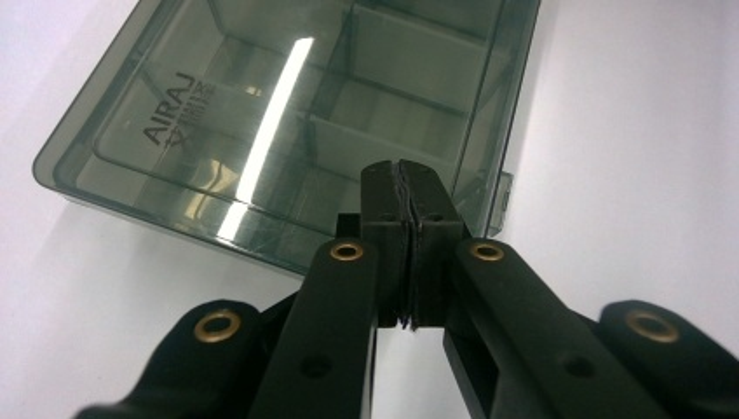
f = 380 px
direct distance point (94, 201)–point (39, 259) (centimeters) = 5.8
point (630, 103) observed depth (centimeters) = 19.2
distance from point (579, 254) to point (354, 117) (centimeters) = 11.7
